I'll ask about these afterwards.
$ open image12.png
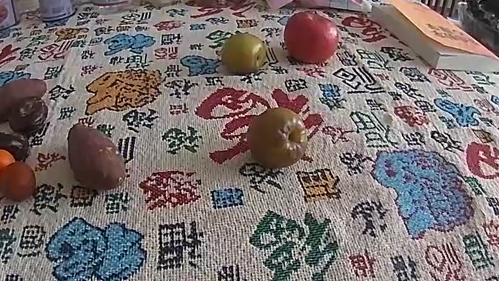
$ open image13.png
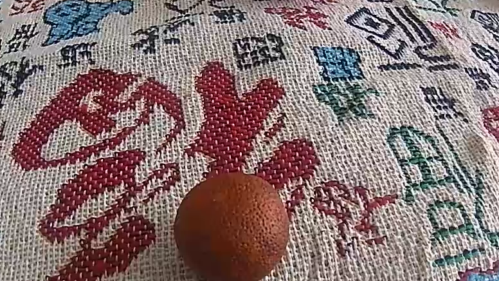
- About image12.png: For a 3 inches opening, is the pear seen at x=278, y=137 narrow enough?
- yep
